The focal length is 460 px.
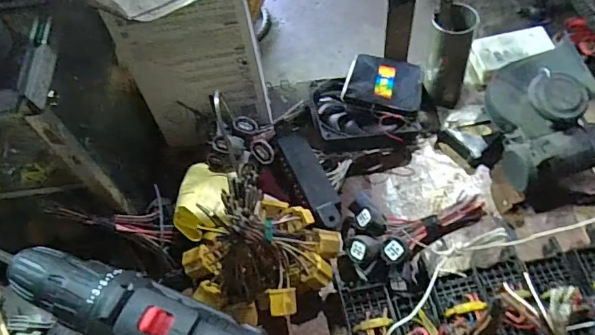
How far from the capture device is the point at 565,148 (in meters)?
0.482

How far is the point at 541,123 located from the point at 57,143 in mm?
483

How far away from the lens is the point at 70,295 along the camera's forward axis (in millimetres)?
289

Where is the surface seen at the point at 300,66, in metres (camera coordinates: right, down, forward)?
(0.012, -0.393, 1.825)

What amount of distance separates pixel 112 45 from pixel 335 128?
10.01 inches

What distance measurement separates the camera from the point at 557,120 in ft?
1.595

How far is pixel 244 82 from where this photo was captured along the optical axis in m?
0.537

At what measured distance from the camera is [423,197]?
543 mm

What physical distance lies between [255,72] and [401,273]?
270 millimetres

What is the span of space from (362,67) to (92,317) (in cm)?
45.3

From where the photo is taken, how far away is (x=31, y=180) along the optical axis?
399 mm

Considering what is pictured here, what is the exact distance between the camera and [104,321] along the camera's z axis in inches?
10.92

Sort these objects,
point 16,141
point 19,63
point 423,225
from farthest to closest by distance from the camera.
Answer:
point 423,225
point 16,141
point 19,63

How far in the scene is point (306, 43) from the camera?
1.873 metres

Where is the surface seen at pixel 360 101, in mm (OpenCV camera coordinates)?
(78, -81, 572)

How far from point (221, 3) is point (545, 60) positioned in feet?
1.168

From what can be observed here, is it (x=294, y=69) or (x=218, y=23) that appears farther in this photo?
(x=294, y=69)

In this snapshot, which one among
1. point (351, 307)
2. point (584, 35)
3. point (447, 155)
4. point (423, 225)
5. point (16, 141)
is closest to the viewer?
point (16, 141)

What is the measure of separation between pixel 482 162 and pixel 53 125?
1.491 ft

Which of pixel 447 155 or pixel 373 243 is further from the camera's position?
pixel 447 155

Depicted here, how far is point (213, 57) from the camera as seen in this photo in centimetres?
50.9

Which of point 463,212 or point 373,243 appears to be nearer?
point 373,243

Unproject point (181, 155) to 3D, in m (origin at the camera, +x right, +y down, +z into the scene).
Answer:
(-0.148, -0.014, 0.596)
